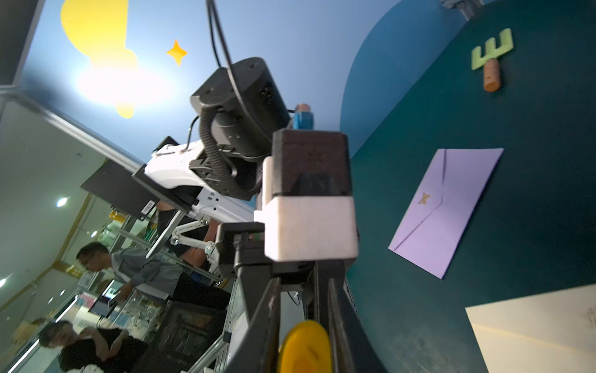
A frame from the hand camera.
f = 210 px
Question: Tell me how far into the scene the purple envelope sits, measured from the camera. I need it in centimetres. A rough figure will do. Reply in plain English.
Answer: In this image, the depth of the purple envelope is roughly 36 centimetres.

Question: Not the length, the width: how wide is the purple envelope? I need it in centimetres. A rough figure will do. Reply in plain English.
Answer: The real width of the purple envelope is roughly 11 centimetres.

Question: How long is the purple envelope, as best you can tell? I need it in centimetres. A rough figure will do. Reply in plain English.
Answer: The maximum extent of the purple envelope is roughly 22 centimetres.

